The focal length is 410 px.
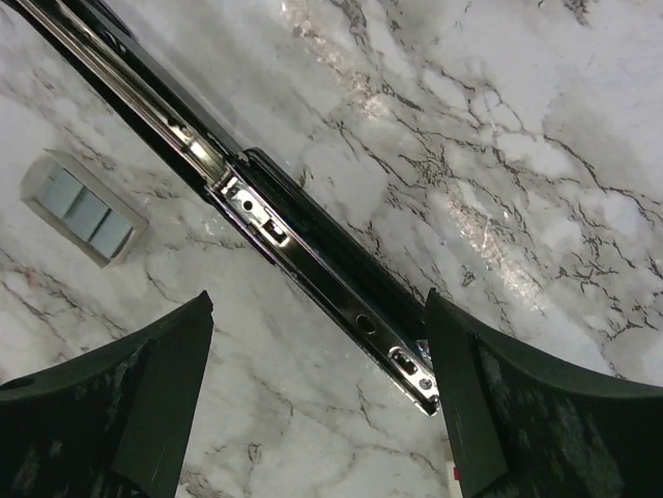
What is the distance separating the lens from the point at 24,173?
0.207 metres

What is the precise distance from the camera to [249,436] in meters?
0.226

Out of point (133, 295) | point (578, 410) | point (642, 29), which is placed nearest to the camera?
point (578, 410)

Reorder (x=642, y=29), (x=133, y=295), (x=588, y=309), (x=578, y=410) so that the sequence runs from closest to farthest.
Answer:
(x=578, y=410) < (x=642, y=29) < (x=588, y=309) < (x=133, y=295)

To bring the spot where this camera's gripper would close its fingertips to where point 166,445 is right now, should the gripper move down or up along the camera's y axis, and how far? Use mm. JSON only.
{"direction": "down", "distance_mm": 31}

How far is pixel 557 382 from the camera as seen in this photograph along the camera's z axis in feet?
0.227

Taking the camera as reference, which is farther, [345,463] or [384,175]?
[345,463]

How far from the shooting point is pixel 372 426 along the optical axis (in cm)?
21.6

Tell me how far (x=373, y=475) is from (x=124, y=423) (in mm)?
175

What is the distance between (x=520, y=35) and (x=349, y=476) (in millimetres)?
233

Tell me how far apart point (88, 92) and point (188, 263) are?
0.310 feet

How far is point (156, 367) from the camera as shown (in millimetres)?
101

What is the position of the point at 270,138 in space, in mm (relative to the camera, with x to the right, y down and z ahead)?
(-30, -52, 190)

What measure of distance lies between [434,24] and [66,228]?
19.5 cm

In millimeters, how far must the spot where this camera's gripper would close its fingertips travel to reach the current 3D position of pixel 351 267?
33

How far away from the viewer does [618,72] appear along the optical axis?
0.552 ft

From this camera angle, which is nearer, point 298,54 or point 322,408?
point 298,54

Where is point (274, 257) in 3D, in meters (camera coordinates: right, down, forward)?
(-0.026, 0.003, 0.177)

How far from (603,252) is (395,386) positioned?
0.386 feet

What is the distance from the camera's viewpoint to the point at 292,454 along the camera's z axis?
225mm

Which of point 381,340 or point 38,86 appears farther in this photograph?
point 38,86

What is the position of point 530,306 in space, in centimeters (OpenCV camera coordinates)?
(9.4, 2.6, 19.3)

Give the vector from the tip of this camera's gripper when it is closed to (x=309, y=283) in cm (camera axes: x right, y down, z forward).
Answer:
(-0.5, -0.6, 2.6)

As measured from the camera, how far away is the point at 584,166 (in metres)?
0.178

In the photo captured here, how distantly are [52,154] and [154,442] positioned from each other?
0.520ft

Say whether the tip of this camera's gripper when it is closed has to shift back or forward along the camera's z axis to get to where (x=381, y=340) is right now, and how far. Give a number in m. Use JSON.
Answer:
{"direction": "forward", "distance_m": 0.025}

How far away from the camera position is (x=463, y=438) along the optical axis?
0.345 feet
